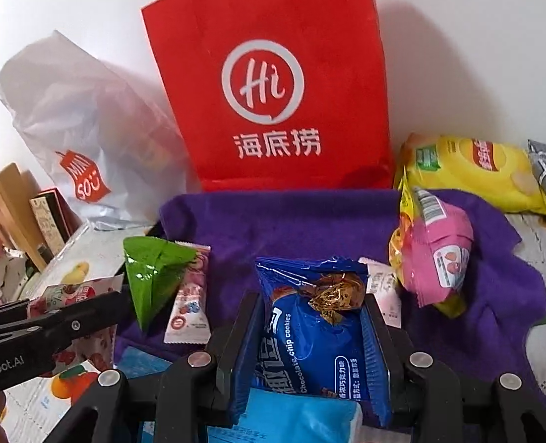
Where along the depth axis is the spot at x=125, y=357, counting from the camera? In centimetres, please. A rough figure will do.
17
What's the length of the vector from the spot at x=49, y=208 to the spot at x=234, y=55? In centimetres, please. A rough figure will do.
72
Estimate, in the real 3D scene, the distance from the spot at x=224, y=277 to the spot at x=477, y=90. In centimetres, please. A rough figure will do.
37
